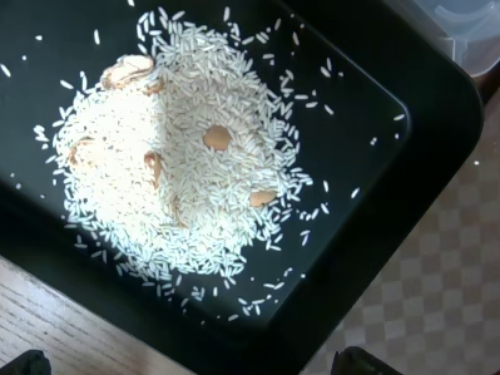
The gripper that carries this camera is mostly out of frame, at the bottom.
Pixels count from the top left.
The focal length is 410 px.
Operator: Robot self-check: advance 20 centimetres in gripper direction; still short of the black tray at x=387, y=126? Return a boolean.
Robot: false
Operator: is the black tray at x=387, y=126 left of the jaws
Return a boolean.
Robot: false
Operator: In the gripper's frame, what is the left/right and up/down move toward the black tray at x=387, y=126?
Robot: right by 10.9 centimetres; up by 2.4 centimetres
